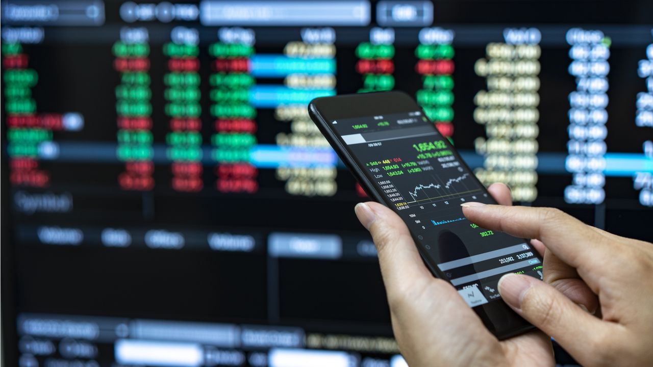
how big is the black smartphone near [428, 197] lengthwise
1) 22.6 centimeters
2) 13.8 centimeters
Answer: 2
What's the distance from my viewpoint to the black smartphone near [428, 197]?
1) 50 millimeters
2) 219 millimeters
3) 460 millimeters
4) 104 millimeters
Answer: 3
